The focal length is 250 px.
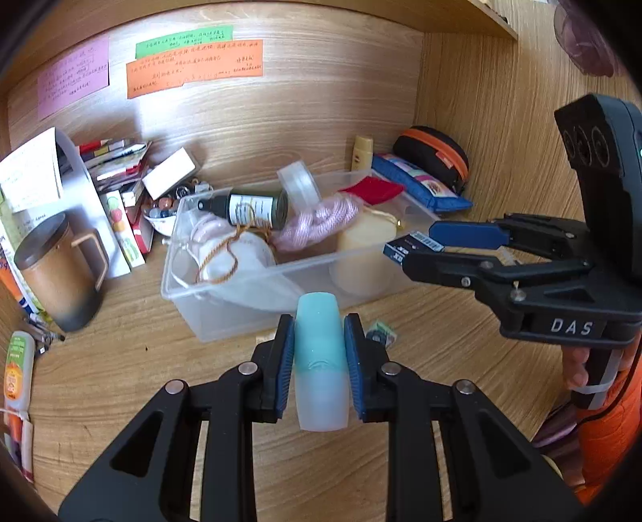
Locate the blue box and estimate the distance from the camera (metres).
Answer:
(417,240), 0.161 metres

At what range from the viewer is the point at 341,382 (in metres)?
0.099

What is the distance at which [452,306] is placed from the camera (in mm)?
244

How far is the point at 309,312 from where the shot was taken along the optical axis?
0.398ft

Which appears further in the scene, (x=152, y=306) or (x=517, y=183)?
(x=517, y=183)

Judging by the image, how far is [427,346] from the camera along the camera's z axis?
20.6 centimetres

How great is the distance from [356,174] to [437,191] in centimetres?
13.6

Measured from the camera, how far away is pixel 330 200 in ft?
0.721

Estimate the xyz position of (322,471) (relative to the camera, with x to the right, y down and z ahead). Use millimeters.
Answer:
(1, 146, 123)

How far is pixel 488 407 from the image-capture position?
0.170 ft

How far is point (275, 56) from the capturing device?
0.909 feet

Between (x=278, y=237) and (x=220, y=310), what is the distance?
8.8 cm

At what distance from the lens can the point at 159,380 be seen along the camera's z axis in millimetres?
162

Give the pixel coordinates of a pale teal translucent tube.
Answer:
(319, 361)

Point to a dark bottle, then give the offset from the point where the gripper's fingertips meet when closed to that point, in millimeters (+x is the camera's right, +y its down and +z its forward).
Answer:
[257, 209], offset (-57, -79, 82)

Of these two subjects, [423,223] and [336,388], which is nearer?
[336,388]

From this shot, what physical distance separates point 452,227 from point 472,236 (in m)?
0.017

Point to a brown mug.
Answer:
[60, 273]

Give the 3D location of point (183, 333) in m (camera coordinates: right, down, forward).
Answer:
(-0.132, 0.072, 0.202)

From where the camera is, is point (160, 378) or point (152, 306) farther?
point (152, 306)
